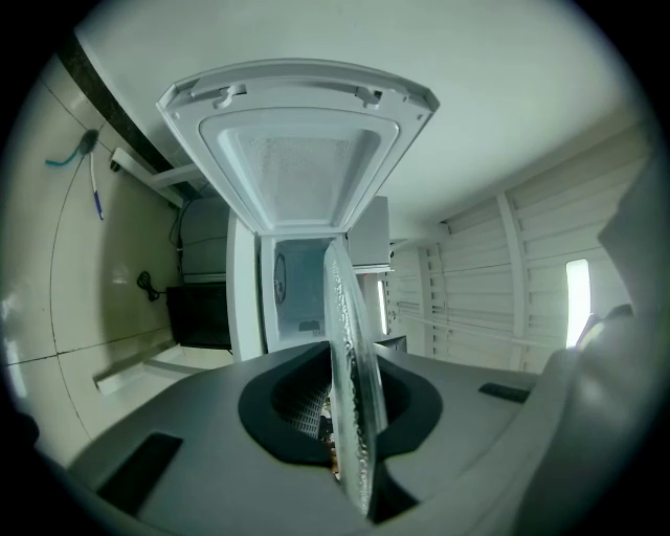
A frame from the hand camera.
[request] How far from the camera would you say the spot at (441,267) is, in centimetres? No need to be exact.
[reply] 238 centimetres
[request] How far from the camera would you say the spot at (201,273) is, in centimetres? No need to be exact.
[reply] 84 centimetres
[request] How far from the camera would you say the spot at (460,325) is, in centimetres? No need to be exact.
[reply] 197 centimetres
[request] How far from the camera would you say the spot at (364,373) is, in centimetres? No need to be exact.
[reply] 8 centimetres
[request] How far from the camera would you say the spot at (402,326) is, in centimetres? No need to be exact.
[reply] 328 centimetres
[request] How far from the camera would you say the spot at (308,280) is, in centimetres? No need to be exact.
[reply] 66 centimetres
